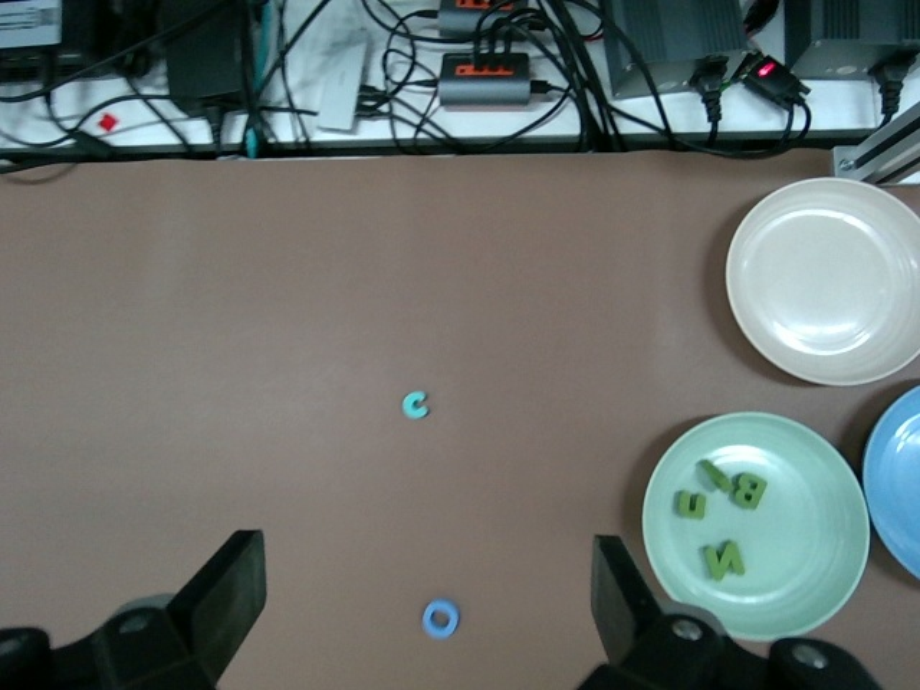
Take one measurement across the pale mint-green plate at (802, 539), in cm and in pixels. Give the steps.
Physical span: about 19.6 cm
Edges: (658, 463), (857, 584)
Span in the image = sqrt((857 - 658)^2 + (584 - 463)^2) = 233 px
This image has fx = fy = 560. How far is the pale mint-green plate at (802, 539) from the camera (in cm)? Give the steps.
Distance = focal length * physical span / span in the image = 560 * 19.6 / 233 = 47.1 cm
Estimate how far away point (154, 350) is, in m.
0.571
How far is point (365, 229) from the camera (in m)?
0.574
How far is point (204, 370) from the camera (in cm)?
56.5
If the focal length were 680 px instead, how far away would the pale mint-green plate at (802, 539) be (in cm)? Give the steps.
Distance = focal length * physical span / span in the image = 680 * 19.6 / 233 = 57.2 cm
